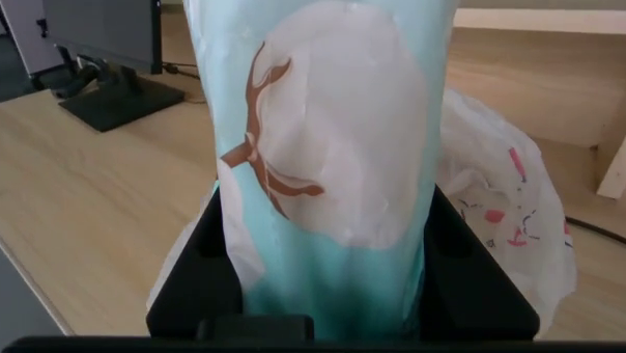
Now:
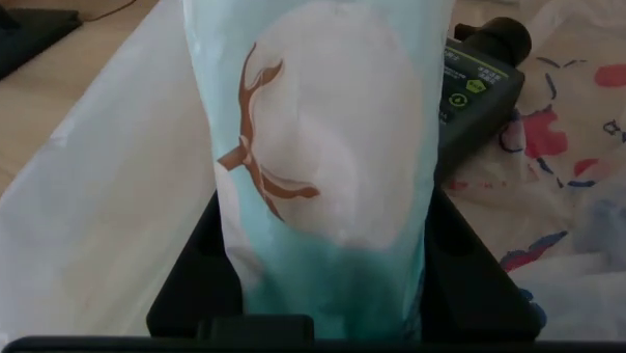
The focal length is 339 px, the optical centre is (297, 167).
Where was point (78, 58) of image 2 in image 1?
[179, 126]
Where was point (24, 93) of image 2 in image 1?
[138, 140]
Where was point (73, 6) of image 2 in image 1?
[183, 88]
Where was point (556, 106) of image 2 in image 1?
hidden
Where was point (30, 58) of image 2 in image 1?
[145, 116]
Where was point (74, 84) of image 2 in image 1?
[174, 143]
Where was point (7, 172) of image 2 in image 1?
[122, 189]
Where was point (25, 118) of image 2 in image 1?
[137, 157]
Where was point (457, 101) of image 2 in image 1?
hidden
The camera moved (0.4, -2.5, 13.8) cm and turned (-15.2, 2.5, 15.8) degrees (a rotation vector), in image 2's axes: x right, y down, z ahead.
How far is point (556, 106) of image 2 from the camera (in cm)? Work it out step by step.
In image 1: hidden, so can't triangulate
Depth by eye ≈ 17.2 cm
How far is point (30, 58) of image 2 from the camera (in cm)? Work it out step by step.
In image 1: (145, 116)
Lens distortion: small
With the camera's turn undone = (145, 116) rotated by (15.2, -2.5, -15.8) degrees = (95, 68)
Shift in x = 95 - 30 = 65 px
Pixels from centre = 95 - 297 = -202 px
Depth = (focal length · move right - pixels from centre · move ahead) / shift = (339 · 0.4 - (-202) · 13.8) / 65 = (135.6 - (-2787.6)) / 65 = 2923.2 / 65 = 45.0 cm
